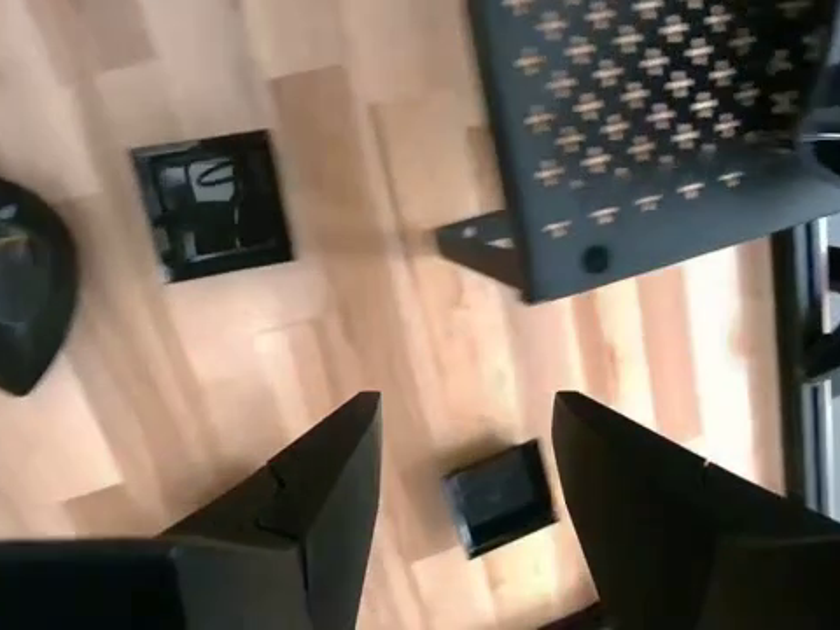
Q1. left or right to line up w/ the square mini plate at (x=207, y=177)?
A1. left

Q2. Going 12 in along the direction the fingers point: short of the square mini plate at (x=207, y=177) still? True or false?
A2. false

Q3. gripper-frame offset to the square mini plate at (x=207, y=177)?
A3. left by 4.3 in, up by 0.9 in, forward by 6.7 in

